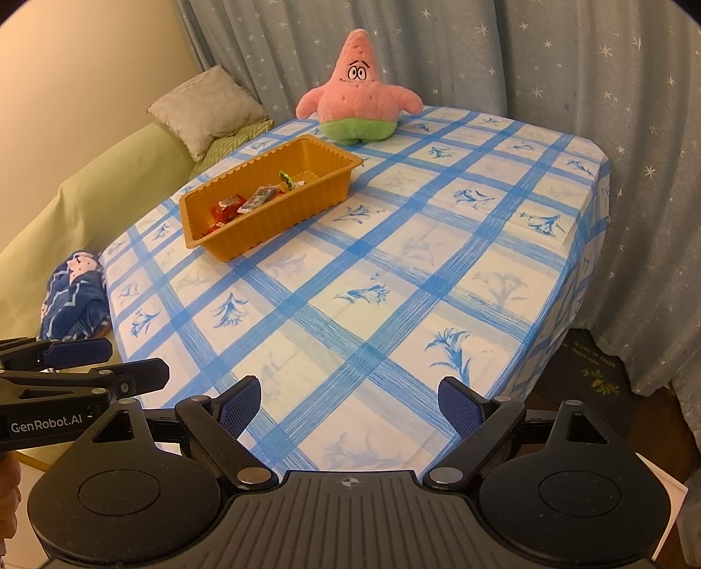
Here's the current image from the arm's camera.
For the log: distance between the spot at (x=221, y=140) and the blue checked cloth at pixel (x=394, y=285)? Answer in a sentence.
A string stretched from the spot at (x=221, y=140) to the blue checked cloth at pixel (x=394, y=285) would measure 1214 millimeters.
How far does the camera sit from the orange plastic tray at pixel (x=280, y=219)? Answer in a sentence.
Relative to the camera, the orange plastic tray at pixel (x=280, y=219) sits at a depth of 450 millimeters.
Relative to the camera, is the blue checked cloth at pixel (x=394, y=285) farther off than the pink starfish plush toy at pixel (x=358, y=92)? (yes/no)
No
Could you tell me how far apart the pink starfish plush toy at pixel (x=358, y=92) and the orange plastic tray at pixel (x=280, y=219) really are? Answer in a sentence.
In the real scene, the pink starfish plush toy at pixel (x=358, y=92) and the orange plastic tray at pixel (x=280, y=219) are separated by 310 millimeters, point to point.
